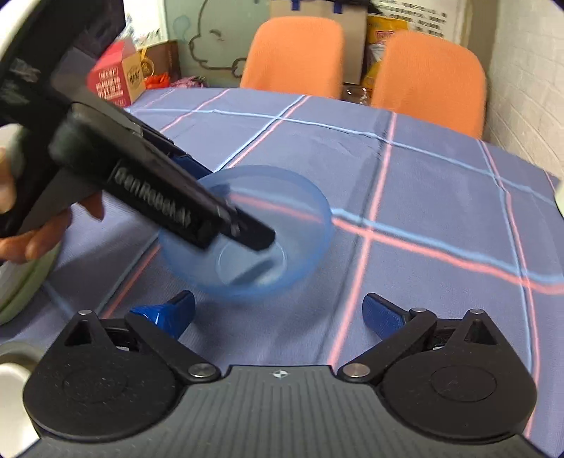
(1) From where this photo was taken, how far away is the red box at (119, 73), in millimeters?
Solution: 394 millimeters or so.
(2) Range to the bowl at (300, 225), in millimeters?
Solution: 201 millimeters.
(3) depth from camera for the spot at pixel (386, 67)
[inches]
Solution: Somewhere near 25.4 inches.
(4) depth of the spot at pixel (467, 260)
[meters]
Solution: 0.173 meters, roughly.
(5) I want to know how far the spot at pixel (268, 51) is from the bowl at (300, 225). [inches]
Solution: Straight line: 32.2 inches.
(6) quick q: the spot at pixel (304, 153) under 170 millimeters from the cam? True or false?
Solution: false
